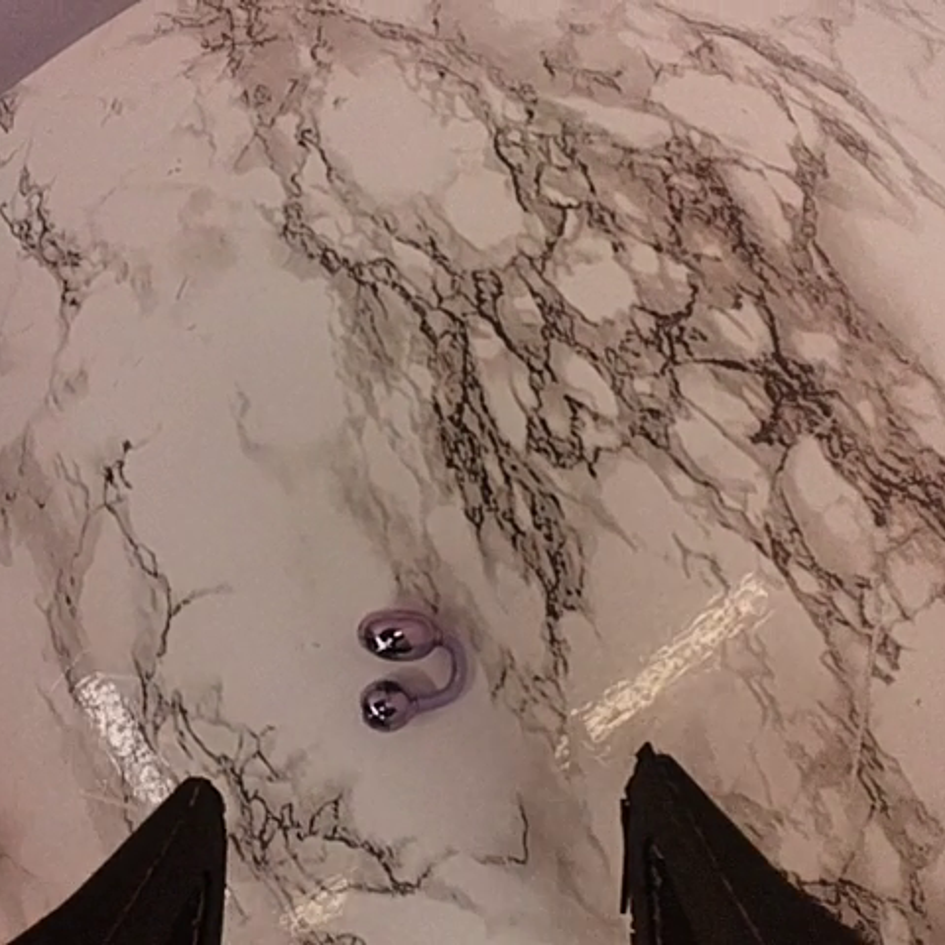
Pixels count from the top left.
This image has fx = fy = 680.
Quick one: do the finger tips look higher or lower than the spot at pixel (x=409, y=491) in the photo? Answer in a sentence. In the photo, the finger tips appear lower than the spot at pixel (x=409, y=491).
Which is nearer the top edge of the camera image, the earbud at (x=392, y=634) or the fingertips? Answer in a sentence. The earbud at (x=392, y=634) is closer to the top edge than the fingertips.
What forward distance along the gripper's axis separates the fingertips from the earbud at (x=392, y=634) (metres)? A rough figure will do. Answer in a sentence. Moving straight along its axis, the tool tip reaches the level of the earbud at (x=392, y=634) after 0.06 m.
